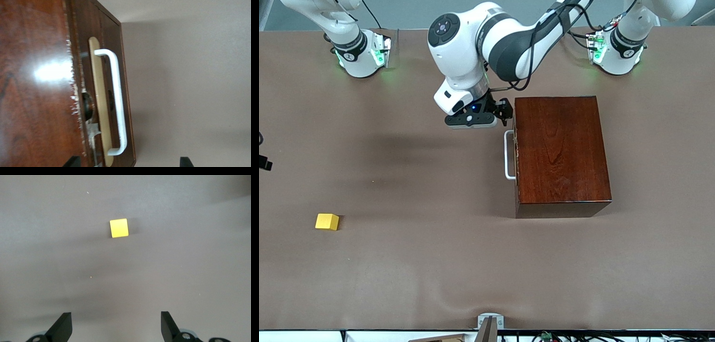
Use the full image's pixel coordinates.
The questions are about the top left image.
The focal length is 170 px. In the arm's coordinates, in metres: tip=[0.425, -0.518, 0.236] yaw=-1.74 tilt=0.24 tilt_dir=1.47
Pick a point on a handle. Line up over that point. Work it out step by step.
Handle: at (116, 100)
Where the gripper would land: (161, 117)
Offset right in the image ≈ -0.046 m
Offset up in the image ≈ 0.056 m
Image right, in the arm's axes = (cos(yaw), sin(yaw)) = (cos(-1.74), sin(-1.74)) = (-0.168, -0.986)
Image up, in the arm's axes = (-sin(yaw), cos(yaw)) = (0.986, -0.168)
Move = offset right × image right + offset up × image up = -0.046 × (-0.168, -0.986) + 0.056 × (0.986, -0.168) = (0.063, 0.036) m
Target = tip + move = (0.425, -0.518) + (0.063, 0.036) = (0.488, -0.482) m
Distance to move = √(0.063² + 0.036²) = 0.073 m
Already lined up (within 0.02 m)? 0.073 ≥ 0.02, so no
